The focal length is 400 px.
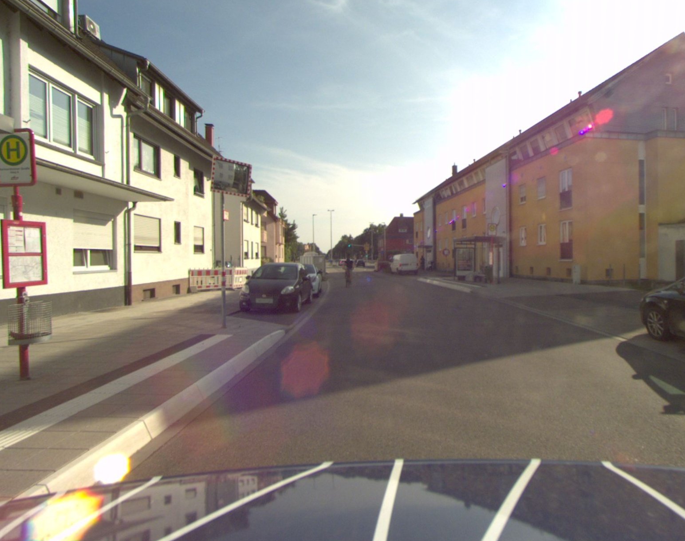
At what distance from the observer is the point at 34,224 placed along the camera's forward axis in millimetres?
10013

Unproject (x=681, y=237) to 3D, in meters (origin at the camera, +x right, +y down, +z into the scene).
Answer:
(15.91, -1.55, 16.71)

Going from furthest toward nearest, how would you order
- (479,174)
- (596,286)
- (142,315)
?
(479,174) > (596,286) > (142,315)

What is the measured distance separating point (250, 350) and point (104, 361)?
205 centimetres

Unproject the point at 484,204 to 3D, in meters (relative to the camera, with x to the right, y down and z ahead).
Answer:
(12.00, -5.44, 31.87)

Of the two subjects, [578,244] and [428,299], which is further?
[578,244]

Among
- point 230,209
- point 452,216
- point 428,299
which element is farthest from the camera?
point 452,216

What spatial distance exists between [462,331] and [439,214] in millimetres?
37804

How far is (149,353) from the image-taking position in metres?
7.20

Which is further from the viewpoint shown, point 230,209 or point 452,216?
point 452,216

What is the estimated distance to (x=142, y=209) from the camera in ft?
50.1

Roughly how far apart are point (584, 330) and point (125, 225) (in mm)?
13087

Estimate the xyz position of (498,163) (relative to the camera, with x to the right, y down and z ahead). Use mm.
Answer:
(11435, -7652, 27429)

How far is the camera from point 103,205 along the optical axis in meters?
12.3

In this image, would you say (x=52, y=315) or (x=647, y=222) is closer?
(x=52, y=315)

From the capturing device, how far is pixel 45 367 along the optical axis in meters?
6.42

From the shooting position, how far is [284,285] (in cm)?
1202

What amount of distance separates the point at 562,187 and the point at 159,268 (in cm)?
1998

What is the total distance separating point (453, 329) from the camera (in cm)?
895

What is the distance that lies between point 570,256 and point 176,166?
1946 cm

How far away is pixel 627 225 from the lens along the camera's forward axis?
1857 cm

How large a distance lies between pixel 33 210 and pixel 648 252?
950 inches

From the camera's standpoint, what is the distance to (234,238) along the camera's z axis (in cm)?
2888
